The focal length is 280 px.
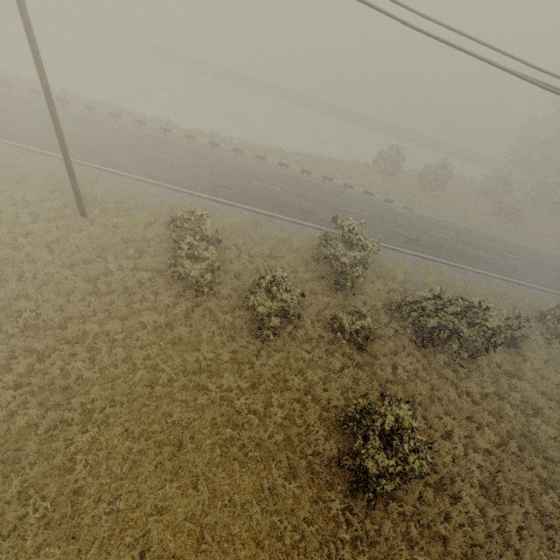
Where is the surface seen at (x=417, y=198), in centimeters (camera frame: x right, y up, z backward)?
(1431, 850, -2908)

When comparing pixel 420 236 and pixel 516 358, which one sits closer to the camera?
pixel 516 358

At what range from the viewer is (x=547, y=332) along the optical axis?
17.4 metres

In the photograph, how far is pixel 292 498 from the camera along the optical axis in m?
8.62

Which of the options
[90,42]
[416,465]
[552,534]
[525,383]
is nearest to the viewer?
[416,465]

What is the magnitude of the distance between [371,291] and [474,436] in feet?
25.4

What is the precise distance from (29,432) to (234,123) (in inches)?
1311

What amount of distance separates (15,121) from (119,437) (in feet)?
75.0

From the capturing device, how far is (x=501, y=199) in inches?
1342

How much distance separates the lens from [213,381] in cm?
1008

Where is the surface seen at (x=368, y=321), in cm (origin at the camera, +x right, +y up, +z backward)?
(382, -179, -1203)

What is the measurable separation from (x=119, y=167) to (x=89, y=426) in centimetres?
1626

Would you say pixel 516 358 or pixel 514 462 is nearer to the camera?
pixel 514 462

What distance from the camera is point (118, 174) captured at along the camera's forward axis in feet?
59.2

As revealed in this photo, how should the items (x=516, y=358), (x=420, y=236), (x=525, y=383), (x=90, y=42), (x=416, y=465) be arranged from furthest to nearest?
(x=90, y=42), (x=420, y=236), (x=516, y=358), (x=525, y=383), (x=416, y=465)

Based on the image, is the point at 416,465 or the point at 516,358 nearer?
the point at 416,465

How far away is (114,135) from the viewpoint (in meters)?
21.2

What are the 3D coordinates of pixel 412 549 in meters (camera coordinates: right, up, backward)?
(3.84, -7.83, -8.12)

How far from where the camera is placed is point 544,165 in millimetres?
32594

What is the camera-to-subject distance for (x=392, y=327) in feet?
48.3

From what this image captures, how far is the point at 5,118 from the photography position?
18.9m
